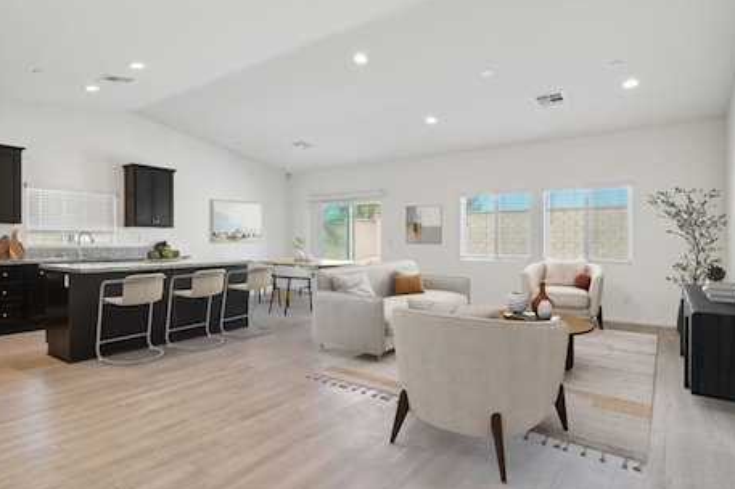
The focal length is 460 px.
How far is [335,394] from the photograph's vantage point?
3.60 m

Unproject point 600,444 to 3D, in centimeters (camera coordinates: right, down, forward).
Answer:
(137, 117, 274)

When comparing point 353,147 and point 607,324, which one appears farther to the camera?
point 353,147

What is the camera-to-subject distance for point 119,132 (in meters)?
7.41

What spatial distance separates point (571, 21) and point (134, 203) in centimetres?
667

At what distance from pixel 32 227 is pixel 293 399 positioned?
5305 mm

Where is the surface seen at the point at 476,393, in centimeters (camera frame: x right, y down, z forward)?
(57, 77, 241)

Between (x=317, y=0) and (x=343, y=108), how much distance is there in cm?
295

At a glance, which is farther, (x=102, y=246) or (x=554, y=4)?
(x=102, y=246)

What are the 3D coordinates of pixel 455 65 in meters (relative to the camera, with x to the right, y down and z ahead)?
(0.99, -2.02, 5.02)

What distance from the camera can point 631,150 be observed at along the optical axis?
6.42 metres

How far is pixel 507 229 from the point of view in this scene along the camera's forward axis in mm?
7608

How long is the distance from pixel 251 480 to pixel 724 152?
667 centimetres

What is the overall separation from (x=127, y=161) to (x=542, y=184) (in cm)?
676

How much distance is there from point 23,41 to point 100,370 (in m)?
3.17

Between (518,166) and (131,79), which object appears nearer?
(131,79)

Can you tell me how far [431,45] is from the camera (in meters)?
4.64

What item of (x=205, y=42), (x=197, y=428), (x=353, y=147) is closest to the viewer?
(x=197, y=428)

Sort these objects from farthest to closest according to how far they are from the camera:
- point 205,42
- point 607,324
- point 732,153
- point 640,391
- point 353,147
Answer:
point 353,147 → point 607,324 → point 732,153 → point 205,42 → point 640,391

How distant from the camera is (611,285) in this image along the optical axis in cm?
661

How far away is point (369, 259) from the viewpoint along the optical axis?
381 inches

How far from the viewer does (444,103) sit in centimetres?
614

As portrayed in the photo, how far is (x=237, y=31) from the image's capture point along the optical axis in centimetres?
427
